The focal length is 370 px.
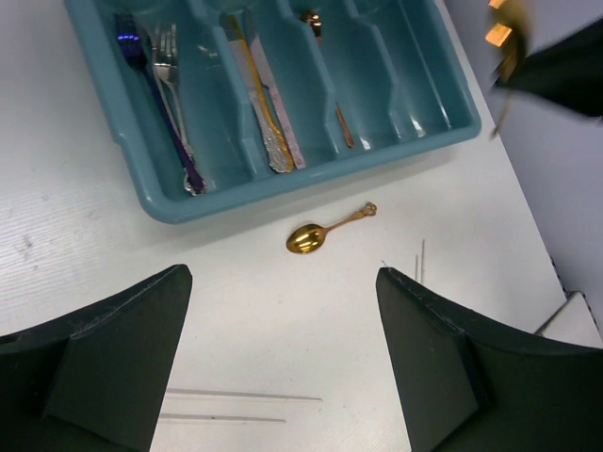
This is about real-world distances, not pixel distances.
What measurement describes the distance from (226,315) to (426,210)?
368mm

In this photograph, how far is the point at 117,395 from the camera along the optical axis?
92 millimetres

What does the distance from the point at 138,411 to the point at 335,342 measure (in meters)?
0.39

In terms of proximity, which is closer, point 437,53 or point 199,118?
point 199,118

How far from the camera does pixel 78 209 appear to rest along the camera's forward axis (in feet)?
1.19

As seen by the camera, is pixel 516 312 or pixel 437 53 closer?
pixel 437 53

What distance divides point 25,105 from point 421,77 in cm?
54.4

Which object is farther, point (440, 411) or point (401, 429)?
point (401, 429)

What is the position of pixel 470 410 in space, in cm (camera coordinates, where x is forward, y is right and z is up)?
(7.3, 3.5, -3.6)

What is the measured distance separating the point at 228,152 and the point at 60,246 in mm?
199

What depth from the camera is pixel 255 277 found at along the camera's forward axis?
0.44m

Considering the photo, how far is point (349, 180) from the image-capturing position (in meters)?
0.54

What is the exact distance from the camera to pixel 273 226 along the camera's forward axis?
0.46m

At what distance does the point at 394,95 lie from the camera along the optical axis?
1.707 ft

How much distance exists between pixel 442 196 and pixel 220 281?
0.41 meters

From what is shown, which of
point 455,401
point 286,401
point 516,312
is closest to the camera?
point 455,401

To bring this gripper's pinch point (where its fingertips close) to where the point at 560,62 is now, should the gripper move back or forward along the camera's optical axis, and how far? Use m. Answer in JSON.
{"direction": "forward", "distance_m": 0.102}

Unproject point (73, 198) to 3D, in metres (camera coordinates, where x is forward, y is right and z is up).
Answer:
(0.364, -0.223, 0.034)

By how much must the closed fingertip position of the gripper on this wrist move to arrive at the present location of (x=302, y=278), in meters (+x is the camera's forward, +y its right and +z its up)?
(0.319, 0.012, -0.042)

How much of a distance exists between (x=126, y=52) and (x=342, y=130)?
290mm

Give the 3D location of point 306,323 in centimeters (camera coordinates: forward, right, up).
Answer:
(45.8, 1.1, -11.4)

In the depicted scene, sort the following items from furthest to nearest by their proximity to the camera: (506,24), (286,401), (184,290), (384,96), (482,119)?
(482,119) → (384,96) → (286,401) → (506,24) → (184,290)

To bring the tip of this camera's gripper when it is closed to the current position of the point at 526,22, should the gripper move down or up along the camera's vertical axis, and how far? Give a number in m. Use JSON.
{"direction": "up", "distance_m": 0.158}

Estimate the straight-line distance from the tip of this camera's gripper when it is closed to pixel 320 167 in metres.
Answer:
0.27

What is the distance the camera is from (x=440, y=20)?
0.57m

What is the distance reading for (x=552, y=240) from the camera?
2.547 ft

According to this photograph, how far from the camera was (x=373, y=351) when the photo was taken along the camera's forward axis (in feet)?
1.63
